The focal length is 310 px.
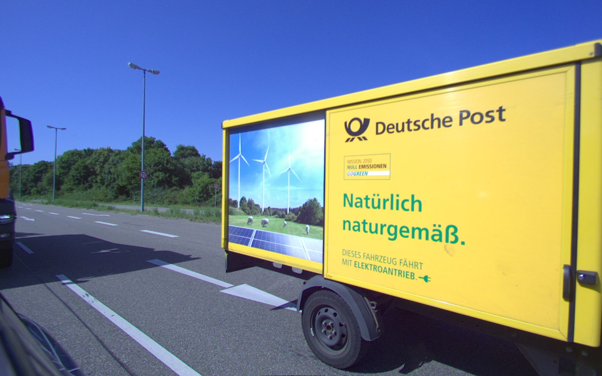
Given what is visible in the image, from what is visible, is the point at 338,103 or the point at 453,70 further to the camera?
the point at 338,103

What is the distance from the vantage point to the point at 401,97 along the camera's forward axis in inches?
86.2

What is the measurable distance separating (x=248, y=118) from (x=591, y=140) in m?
2.66

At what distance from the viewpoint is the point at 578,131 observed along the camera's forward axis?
158 centimetres

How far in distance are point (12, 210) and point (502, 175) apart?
7.27 metres

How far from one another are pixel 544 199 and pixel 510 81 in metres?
0.66

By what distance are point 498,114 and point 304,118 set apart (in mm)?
1537

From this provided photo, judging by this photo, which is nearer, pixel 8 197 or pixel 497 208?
pixel 497 208

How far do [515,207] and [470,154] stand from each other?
39 centimetres

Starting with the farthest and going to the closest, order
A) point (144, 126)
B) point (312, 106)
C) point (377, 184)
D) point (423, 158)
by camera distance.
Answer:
point (144, 126) → point (312, 106) → point (377, 184) → point (423, 158)

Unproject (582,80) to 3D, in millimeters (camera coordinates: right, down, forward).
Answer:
(1422, -515, 1553)

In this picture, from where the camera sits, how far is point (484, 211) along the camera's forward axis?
184 centimetres

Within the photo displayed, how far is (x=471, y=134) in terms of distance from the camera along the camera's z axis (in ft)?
6.26

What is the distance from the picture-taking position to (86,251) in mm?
8127

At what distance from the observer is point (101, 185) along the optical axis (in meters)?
79.4

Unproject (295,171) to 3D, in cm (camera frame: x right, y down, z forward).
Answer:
(-1, -14, 293)

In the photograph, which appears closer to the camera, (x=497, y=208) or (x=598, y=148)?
(x=598, y=148)

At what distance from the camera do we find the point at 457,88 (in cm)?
195

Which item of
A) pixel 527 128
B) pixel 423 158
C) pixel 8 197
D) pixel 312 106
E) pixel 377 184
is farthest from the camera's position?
pixel 8 197

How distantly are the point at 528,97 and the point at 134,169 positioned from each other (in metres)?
59.1

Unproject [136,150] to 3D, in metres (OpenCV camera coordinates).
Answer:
(-29.59, -6.50, 58.07)

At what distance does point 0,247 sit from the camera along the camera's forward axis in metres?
5.67

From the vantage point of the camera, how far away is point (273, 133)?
10.3 ft
